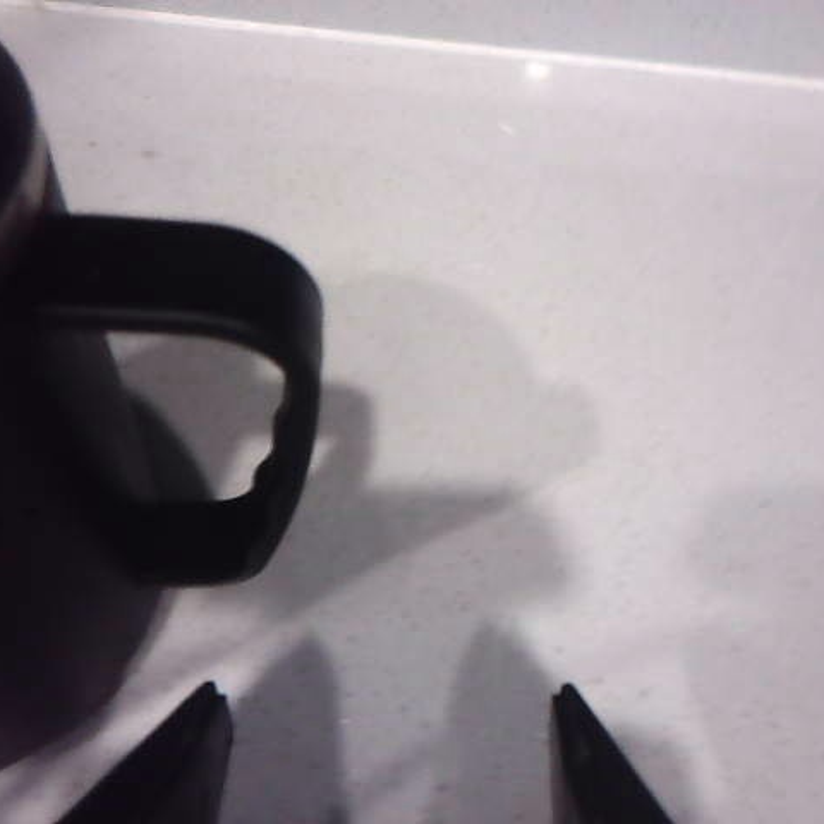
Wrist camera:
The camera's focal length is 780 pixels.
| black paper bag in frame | No |
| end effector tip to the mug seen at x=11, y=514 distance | 56 mm |
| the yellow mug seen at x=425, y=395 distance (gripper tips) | No yellow mug in this image |
